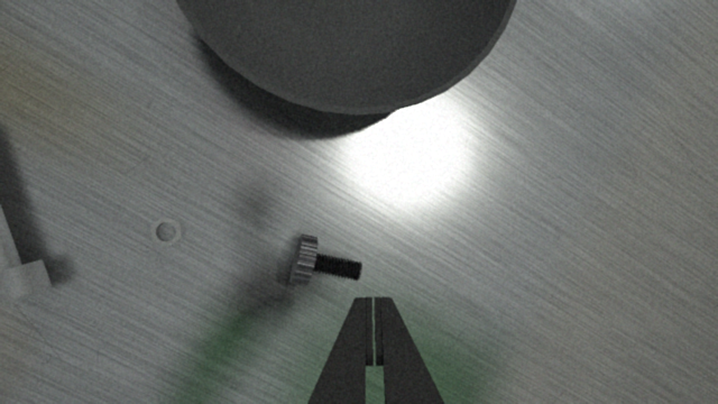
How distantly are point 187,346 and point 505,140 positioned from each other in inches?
7.74

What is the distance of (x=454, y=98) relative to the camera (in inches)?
10.18

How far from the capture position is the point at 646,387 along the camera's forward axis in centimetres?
28.3

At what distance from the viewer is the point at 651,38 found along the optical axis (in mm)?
284

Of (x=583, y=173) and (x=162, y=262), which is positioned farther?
(x=583, y=173)

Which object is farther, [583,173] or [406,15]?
[583,173]

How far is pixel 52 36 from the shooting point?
21.9cm

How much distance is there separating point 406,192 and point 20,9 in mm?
200

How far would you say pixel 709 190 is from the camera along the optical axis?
29.2 cm

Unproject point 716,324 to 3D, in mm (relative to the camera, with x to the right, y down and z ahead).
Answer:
(219, 75, 293)

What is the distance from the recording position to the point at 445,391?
25.7cm

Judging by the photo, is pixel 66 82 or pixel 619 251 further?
pixel 619 251

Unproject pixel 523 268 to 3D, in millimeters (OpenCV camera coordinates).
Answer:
(92, 37, 267)

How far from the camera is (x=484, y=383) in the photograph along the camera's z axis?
0.858 feet

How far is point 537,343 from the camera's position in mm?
268

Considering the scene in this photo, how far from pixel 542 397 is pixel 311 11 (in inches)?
9.58

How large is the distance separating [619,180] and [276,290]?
0.206m
